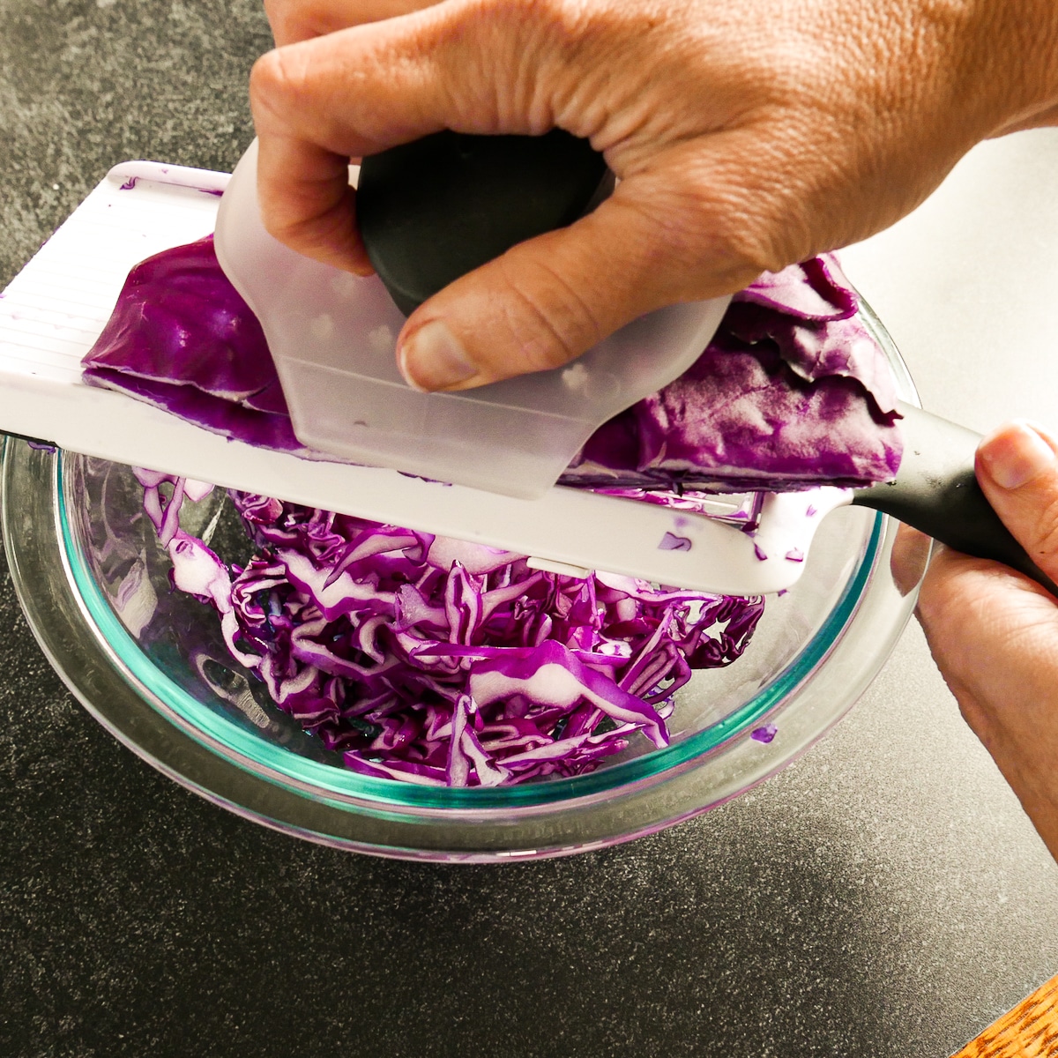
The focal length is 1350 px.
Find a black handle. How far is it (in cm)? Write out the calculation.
Position in the image: (469, 203)
Edge pixels: (363, 237), (602, 159)
Apparent span = √((602 − 363)² + (237 − 159)²) = 251 px
Real span ≈ 4.7 cm
Depth = focal length × real span / apparent span = 1350 × 4.7 / 251 = 25.3 cm
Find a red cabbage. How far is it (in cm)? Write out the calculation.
Position in the image: (667, 440)
Edge pixels: (90, 351), (896, 414)
Apparent span = √((896 − 90)² + (414 − 351)²) = 808 px
Real span ≈ 18.3 cm
Depth = focal length × real span / apparent span = 1350 × 18.3 / 808 = 30.6 cm
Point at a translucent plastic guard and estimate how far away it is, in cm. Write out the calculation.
Position in the image: (406, 420)
Edge pixels: (228, 276), (609, 416)
Apparent span = √((609 − 228)² + (416 − 276)²) = 406 px
Real span ≈ 8.7 cm
Depth = focal length × real span / apparent span = 1350 × 8.7 / 406 = 28.9 cm
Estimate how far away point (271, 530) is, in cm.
41.8
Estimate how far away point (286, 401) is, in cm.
29.3
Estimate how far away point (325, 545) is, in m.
0.42
